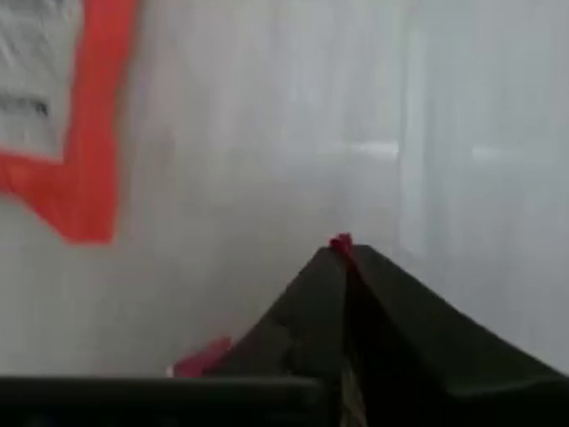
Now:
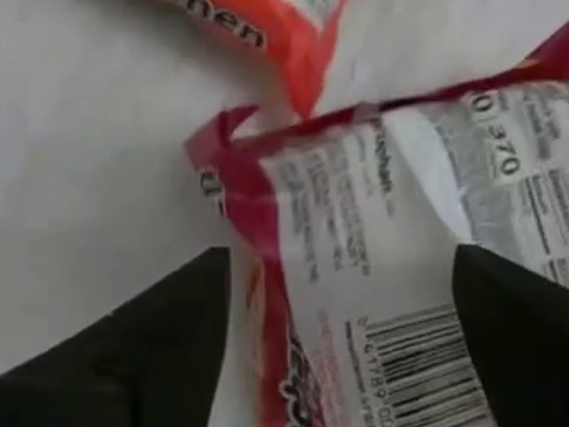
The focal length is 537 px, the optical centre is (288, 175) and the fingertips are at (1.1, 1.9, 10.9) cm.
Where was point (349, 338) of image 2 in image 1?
out of view
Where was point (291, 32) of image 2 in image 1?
[7, 173]
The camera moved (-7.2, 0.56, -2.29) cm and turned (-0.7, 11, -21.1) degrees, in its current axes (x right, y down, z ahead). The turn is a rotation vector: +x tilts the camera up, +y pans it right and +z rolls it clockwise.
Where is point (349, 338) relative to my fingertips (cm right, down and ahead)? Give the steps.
Same point in image 1: out of view, so can't triangulate
Depth by eye ≈ 9.8 cm
Right of the camera = (x − centre x) × depth ÷ focal length = (349 − 288) × 9.8 ÷ 537 = 1.1 cm
Down from the camera = (y − centre y) × depth ÷ focal length = (338 − 175) × 9.8 ÷ 537 = 3.0 cm
From the fingertips = (right, down, depth) − fingertips = (1.1, 3.0, 9.8) − (1.1, 1.9, 10.9) = (0.0, 1.1, -1.1) cm
Would closing now pinch that exact spot? yes
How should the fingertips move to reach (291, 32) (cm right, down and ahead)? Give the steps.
Same point in image 1: (7, 173)
Lens distortion: small
Corrected for the turn = (7, 173) rotated by (0.7, -11, 21.1) degrees = (-114, 31)
Parallax in x = -114 − 291 = -405 px
Pixels from centre = -114 − 288 = -402 px
Depth = (focal length × move right − pixels from centre × move ahead) ÷ parallax = (537 × (-7.2) − (-402) × (-2.29)) ÷ (-405) = (-3866.4 − 920.58) ÷ (-405) = -4786.98 ÷ (-405) = 11.8 cm
Right of the camera = (x − centre x) × depth ÷ focal length = (291 − 288) × 11.8 ÷ 537 = 0.1 cm
Down from the camera = (y − centre y) × depth ÷ focal length = (32 − 175) × 11.8 ÷ 537 = -3.1 cm
From the fingertips = (right, down, depth) − fingertips = (0.1, -3.1, 11.8) − (1.1, 1.9, 10.9) = (-1.0, -5.0, 0.9) cm
Would closing now pinch that exact spot? no
